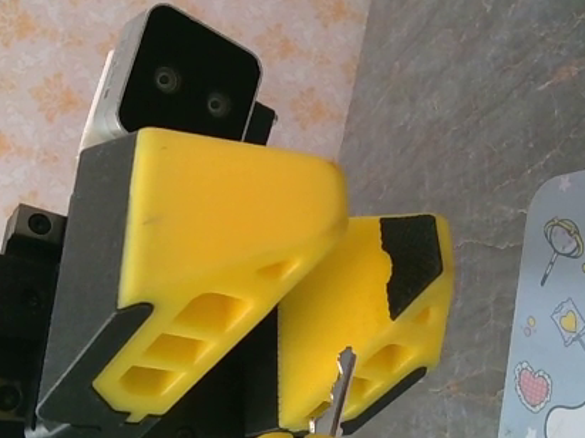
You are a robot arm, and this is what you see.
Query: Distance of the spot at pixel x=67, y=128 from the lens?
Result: 68.3 centimeters
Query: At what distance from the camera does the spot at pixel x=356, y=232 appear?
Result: 13.0 centimeters
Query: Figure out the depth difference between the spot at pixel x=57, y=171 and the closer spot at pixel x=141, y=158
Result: 58.2 centimeters
